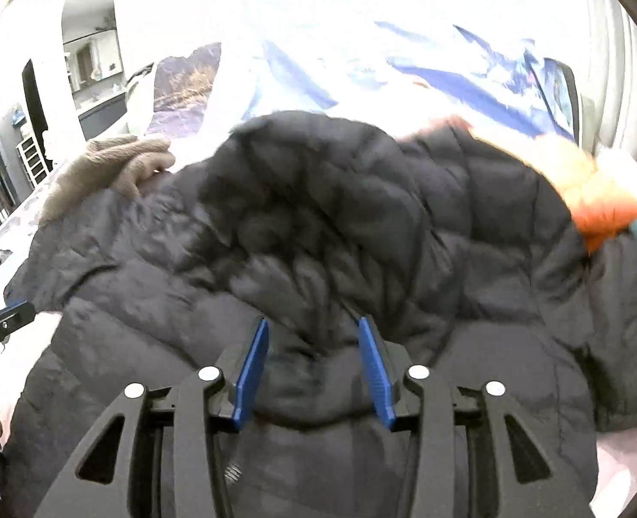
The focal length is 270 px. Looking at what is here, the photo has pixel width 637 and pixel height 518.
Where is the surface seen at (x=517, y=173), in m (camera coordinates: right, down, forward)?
(0.152, -0.065, 0.154)

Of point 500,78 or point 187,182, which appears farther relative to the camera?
point 500,78

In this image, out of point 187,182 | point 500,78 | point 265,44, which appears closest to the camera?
point 187,182

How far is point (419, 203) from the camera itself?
16.3 cm

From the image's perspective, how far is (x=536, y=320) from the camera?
141 millimetres

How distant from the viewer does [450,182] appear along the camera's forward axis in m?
0.164

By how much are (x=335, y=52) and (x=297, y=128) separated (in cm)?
84.2

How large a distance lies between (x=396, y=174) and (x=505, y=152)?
0.103 metres

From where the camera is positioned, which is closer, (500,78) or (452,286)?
(452,286)

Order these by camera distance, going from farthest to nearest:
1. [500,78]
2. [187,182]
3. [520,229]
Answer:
1. [500,78]
2. [187,182]
3. [520,229]

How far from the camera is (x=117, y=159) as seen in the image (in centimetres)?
29.7

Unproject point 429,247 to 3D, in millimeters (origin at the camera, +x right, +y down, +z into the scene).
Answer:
(73, -8, 165)

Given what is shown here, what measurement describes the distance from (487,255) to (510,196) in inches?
1.88

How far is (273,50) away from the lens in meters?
0.770

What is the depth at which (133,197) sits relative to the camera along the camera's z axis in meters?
0.319

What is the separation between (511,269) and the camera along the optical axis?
0.519 ft

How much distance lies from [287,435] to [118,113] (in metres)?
3.550

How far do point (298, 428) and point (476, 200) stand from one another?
0.625 feet

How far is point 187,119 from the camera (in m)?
0.928

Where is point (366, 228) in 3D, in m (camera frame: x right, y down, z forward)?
(0.030, -0.019, 0.164)

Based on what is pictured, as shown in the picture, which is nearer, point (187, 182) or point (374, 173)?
point (374, 173)

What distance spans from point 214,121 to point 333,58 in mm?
485

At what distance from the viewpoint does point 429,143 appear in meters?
0.173
